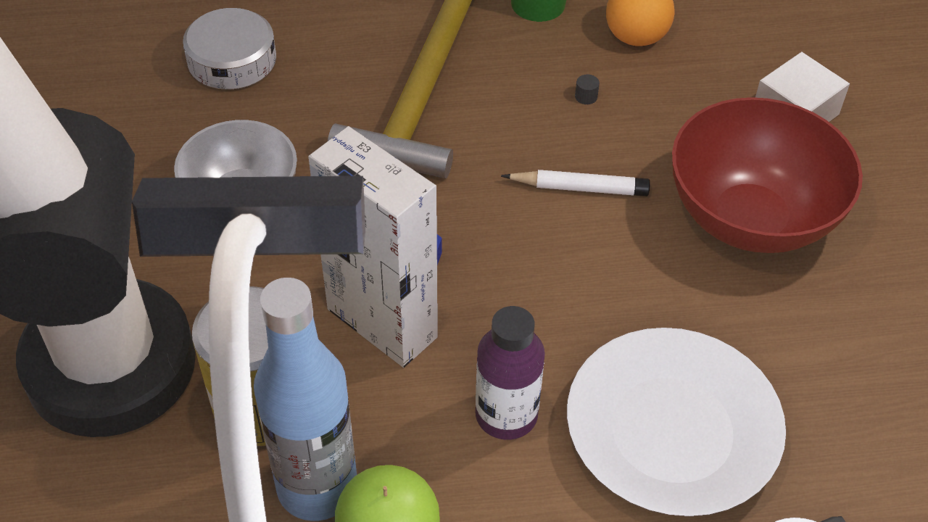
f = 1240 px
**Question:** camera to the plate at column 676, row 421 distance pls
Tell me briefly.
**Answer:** Somewhere near 37.4 in.

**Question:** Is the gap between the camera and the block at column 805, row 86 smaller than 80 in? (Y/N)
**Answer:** Y

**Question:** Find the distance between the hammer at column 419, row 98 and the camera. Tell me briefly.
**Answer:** The hammer at column 419, row 98 sits about 44.9 in away.

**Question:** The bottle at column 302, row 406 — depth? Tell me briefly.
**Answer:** Close to 30.9 in.

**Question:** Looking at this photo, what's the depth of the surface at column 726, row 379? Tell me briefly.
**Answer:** 38.1 in.

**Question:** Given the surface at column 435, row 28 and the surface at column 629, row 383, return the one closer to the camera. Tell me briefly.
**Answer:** The surface at column 629, row 383, by the look of it.

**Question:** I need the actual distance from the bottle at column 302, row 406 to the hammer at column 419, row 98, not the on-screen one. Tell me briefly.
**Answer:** ~17.1 in

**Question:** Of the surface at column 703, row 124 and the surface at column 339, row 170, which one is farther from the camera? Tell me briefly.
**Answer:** The surface at column 703, row 124 is further.

